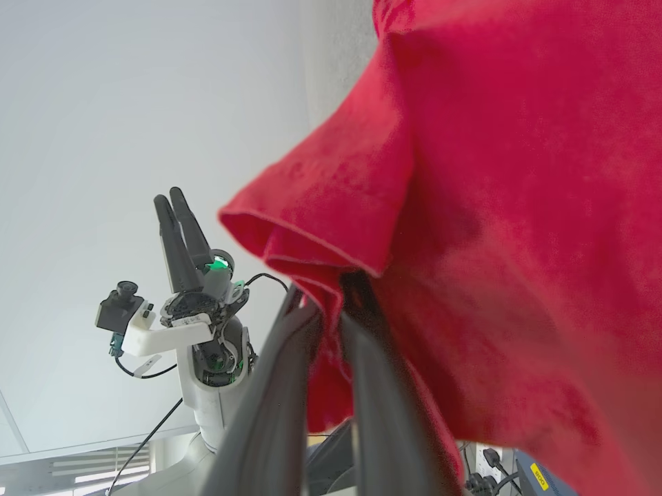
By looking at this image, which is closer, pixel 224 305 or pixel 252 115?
pixel 224 305

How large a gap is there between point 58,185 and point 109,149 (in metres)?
0.14

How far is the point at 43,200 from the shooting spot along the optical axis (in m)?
0.74

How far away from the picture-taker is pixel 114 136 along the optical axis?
2.458ft

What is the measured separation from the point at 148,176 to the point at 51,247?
27.8 cm

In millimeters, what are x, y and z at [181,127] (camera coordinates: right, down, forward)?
(-343, -276, 762)

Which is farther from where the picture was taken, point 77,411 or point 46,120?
point 77,411

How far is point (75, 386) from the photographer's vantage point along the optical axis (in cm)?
83.3

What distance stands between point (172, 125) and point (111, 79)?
0.16 metres

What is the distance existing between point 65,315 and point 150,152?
44.5 centimetres

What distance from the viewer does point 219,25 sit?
0.69 metres

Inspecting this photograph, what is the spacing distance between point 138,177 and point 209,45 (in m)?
0.34

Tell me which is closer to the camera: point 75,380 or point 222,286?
point 222,286

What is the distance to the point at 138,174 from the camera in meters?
0.79

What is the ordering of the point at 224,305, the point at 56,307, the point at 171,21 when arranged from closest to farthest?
the point at 224,305 < the point at 171,21 < the point at 56,307

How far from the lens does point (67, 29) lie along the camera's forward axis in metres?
0.65

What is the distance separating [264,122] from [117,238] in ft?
1.41

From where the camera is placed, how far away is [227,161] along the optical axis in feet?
2.48

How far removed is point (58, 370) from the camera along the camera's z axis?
0.81m

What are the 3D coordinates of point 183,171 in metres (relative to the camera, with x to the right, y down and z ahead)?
(-0.345, -0.178, 0.779)

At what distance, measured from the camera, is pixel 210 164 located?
2.506ft

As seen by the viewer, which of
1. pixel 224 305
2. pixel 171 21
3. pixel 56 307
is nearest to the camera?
pixel 224 305

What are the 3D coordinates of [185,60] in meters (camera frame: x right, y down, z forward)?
(-0.319, -0.413, 0.728)
